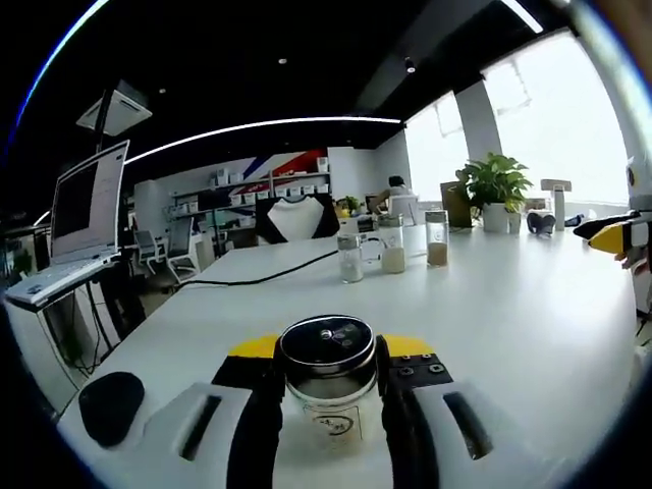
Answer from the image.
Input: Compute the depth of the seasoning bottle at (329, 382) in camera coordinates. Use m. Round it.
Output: 0.07
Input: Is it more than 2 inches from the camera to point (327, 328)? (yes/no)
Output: yes
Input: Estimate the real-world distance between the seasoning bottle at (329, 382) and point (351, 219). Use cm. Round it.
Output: 287
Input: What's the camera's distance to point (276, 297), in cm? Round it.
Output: 36
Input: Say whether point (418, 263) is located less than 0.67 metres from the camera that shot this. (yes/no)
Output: yes
